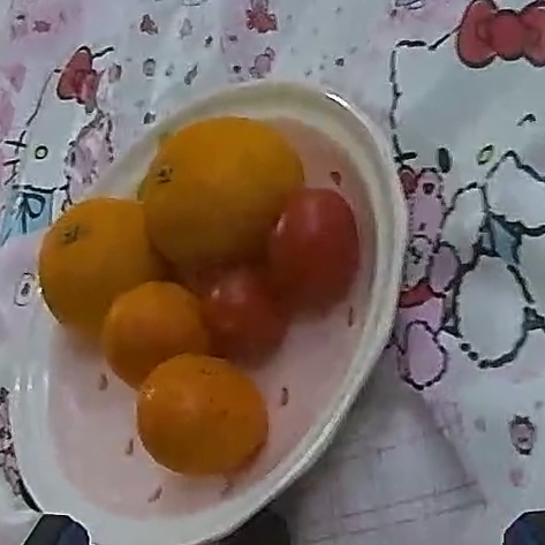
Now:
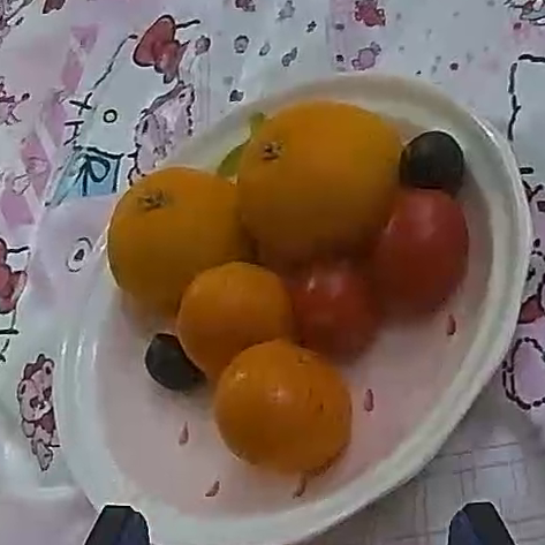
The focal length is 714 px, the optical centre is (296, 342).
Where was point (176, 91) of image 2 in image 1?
[96, 121]
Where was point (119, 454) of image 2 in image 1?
[72, 472]
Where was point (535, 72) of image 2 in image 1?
[412, 56]
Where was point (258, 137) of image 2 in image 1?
[157, 160]
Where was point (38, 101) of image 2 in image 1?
out of view
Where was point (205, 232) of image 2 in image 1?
[120, 257]
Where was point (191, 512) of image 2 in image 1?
[136, 518]
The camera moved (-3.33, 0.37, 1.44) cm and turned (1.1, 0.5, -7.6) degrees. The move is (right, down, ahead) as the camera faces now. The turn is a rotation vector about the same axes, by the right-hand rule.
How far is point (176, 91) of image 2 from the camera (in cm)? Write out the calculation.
Match in image 1: (96, 121)
Lens distortion: too large to triangulate
Estimated depth: about 35.0 cm
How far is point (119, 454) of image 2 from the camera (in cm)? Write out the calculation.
Match in image 1: (72, 472)
Lens distortion: too large to triangulate
Estimated depth: about 26.4 cm
